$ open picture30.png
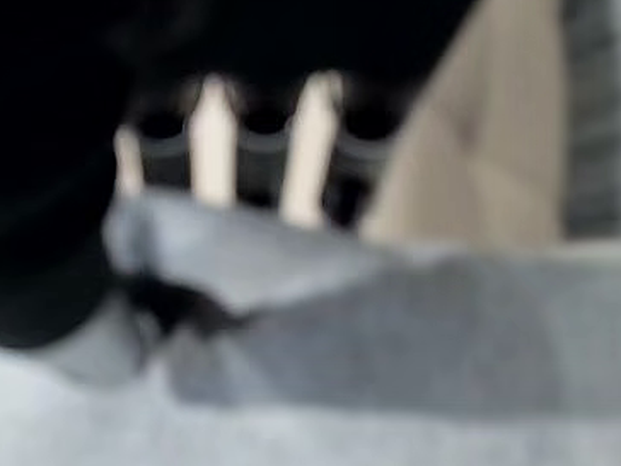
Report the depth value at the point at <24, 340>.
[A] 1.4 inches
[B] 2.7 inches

[B]

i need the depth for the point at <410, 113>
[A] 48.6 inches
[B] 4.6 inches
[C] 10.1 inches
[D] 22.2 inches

[B]

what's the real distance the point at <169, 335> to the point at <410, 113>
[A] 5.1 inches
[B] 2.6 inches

[B]

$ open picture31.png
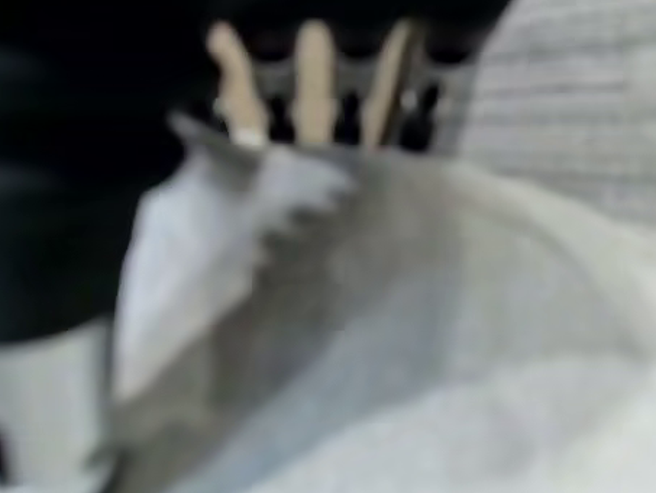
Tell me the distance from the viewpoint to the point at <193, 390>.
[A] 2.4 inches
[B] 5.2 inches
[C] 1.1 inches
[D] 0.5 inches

[B]

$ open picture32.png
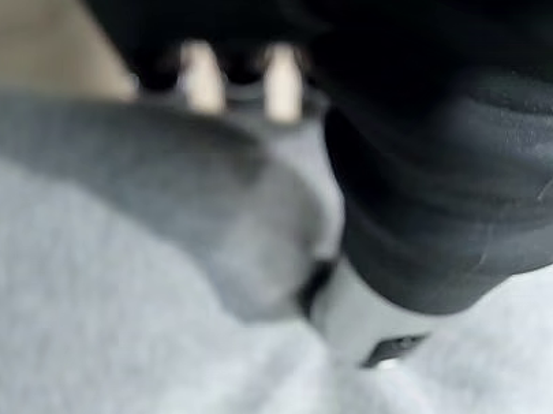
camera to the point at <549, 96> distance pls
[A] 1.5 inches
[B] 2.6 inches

[B]

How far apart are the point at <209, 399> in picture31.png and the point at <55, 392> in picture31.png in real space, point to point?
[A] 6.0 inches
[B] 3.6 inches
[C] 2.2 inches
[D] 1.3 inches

[C]

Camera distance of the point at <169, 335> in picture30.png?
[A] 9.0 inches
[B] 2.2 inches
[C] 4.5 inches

[C]

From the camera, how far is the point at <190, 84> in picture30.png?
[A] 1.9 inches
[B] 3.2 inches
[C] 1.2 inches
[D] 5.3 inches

[B]

